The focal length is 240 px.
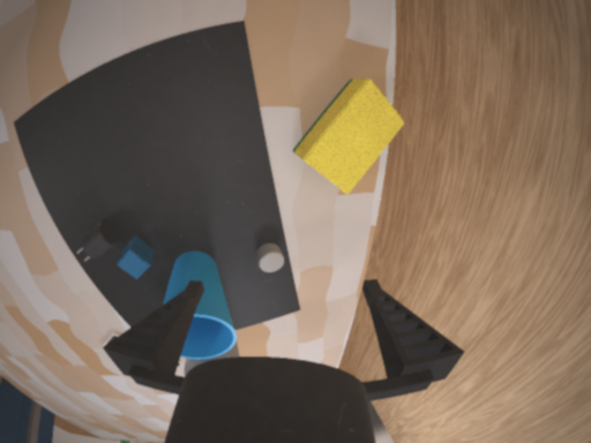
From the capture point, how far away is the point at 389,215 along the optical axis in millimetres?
698

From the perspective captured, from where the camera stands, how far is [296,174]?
0.854 feet

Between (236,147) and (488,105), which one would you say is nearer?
(236,147)

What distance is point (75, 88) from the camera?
0.136 metres

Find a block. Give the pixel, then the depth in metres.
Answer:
(135, 257), 0.213 metres

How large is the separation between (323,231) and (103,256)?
0.927ft

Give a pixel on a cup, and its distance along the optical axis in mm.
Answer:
(210, 306), 194 mm

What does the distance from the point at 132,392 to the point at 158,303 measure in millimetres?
379

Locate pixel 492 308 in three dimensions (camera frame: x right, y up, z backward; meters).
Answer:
(0.409, -0.181, -0.366)

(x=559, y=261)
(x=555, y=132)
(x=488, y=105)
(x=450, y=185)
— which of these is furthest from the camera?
(x=450, y=185)

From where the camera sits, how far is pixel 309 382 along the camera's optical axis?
55 mm

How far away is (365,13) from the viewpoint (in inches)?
7.29

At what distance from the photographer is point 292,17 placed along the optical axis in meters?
0.174

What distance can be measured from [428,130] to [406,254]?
0.345 m

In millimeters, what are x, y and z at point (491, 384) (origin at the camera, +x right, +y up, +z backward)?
(449, -375, -338)

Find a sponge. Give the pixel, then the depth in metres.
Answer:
(350,134), 0.217 metres

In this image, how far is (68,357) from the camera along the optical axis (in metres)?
0.282

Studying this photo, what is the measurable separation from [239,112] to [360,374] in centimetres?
124.5

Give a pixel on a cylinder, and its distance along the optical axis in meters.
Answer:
(269,257), 0.278 meters

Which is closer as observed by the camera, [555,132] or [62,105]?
[62,105]

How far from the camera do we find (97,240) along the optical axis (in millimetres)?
187
